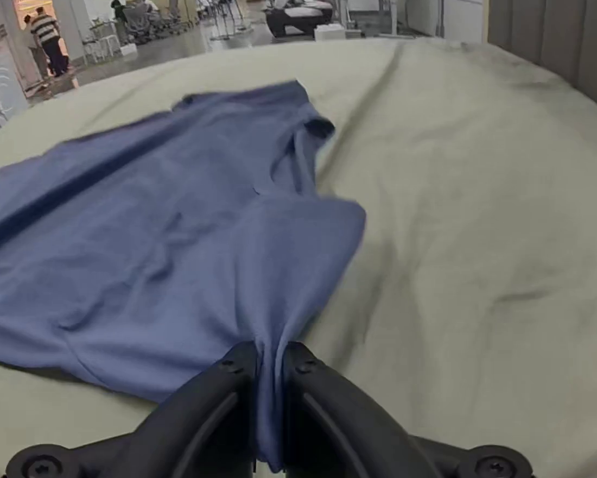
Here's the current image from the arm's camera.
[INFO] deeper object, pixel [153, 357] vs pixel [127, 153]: pixel [127, 153]
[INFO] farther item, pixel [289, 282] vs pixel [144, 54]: pixel [144, 54]
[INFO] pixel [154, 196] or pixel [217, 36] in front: pixel [154, 196]
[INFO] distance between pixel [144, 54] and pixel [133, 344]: 573.4 centimetres
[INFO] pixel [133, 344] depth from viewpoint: 13.7 centimetres
